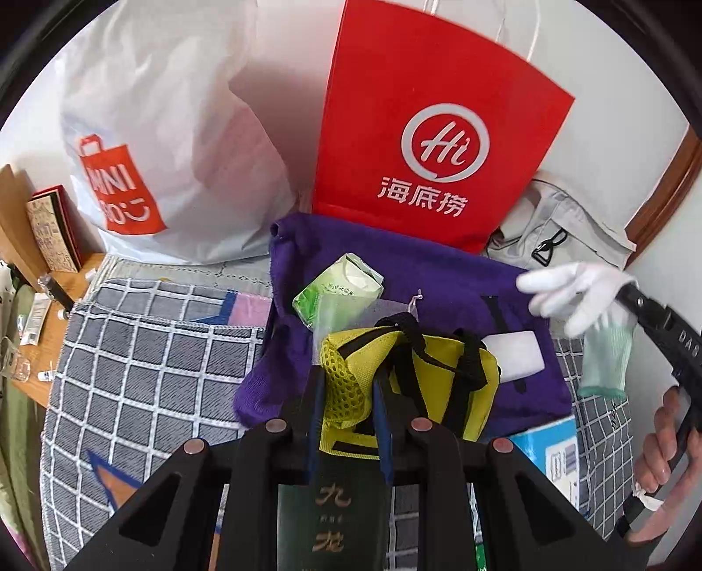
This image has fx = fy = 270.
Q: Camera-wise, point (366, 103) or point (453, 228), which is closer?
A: Point (366, 103)
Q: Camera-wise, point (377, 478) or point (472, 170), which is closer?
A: Point (377, 478)
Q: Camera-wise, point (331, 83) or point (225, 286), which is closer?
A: Point (331, 83)
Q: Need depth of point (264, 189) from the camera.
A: 9 inches
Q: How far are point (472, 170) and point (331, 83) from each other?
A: 6 inches
